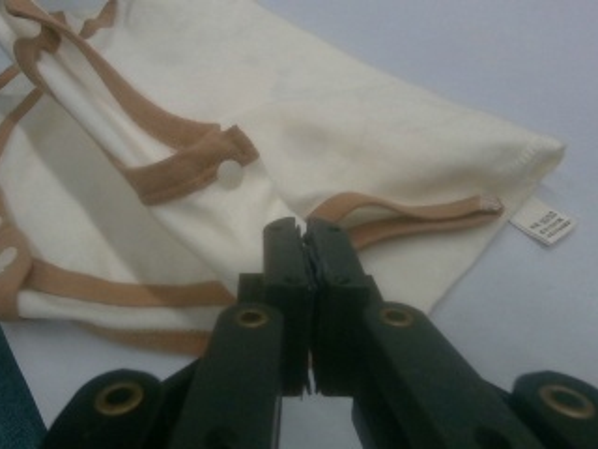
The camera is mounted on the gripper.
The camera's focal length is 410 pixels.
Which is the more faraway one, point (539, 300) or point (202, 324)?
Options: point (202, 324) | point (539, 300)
point (539, 300)

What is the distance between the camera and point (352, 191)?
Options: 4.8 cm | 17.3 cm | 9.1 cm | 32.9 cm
17.3 cm

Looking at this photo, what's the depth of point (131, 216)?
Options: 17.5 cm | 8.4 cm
17.5 cm

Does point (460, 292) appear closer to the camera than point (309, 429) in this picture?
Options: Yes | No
No

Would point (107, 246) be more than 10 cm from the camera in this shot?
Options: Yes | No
Yes

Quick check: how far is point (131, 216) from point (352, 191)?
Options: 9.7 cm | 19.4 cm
9.7 cm

